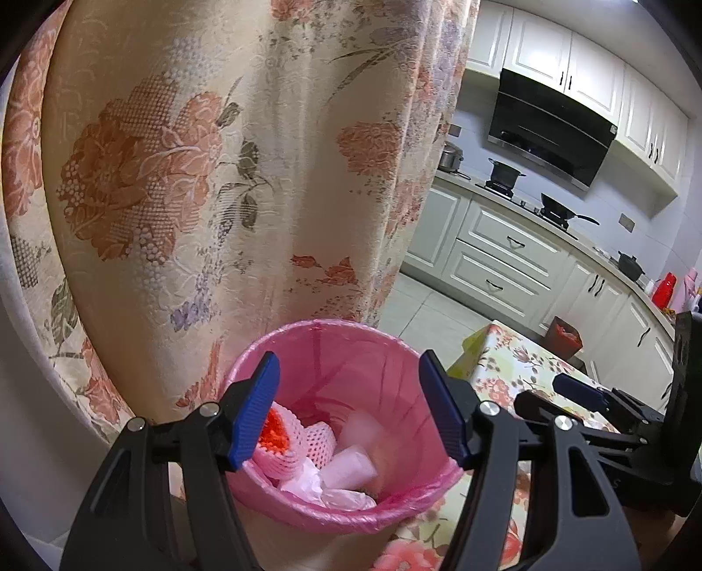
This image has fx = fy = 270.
**Depth-wise, which is further back, pixel 300,339 or pixel 256,82?**
pixel 300,339

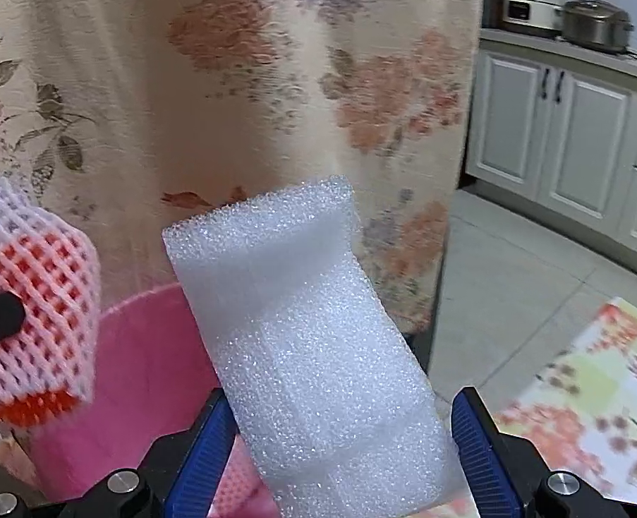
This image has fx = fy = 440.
**Depth-wise, which is further back, pixel 447,283 or pixel 428,257?**
pixel 447,283

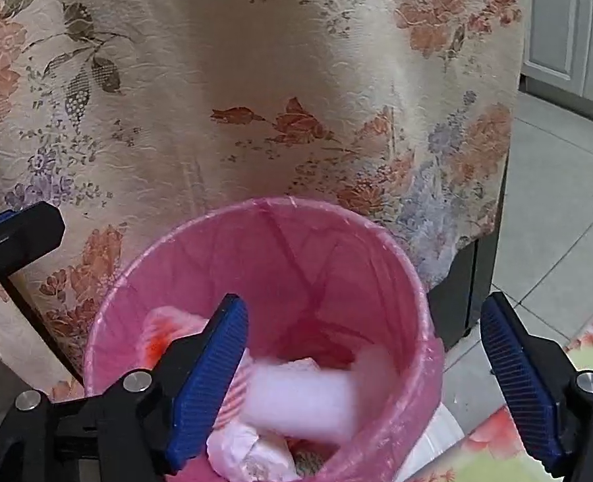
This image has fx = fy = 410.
**Depth-wise, which is further back, pixel 544,219 or pixel 346,74?**
pixel 544,219

